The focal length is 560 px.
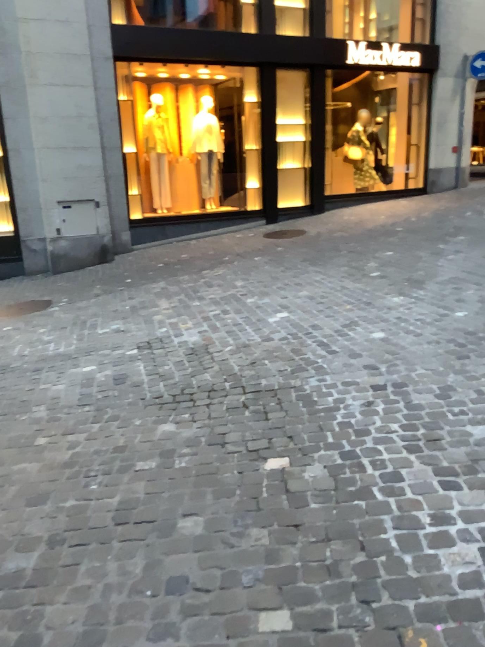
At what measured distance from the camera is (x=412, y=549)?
183 centimetres

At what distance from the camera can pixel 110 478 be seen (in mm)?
2537

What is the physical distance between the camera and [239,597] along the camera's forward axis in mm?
1697

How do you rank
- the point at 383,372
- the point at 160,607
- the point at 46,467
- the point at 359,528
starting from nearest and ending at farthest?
the point at 160,607 → the point at 359,528 → the point at 46,467 → the point at 383,372

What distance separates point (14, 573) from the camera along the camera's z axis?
1.94 meters

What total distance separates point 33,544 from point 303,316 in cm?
312

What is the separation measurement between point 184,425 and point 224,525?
1.00 meters

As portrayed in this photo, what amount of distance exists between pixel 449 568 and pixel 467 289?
11.6 ft

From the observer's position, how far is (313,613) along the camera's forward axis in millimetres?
1604

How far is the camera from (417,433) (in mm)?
2607

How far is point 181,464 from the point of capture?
2.59 m

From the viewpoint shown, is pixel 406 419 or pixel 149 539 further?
pixel 406 419

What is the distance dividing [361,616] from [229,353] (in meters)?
2.65

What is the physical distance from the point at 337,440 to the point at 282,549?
835mm

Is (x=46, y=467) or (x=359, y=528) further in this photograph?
(x=46, y=467)

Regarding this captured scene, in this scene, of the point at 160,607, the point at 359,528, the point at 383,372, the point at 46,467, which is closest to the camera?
the point at 160,607

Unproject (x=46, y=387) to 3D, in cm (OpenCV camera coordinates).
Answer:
(-138, 45, 393)

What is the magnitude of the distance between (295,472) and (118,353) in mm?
2439

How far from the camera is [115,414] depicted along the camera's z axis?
330 centimetres

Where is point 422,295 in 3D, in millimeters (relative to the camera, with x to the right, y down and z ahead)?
(1572, -246, 4885)

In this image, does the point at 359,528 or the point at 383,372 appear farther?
the point at 383,372

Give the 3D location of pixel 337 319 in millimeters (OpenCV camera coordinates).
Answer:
(784, -35, 4599)

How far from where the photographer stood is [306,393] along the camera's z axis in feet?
10.7
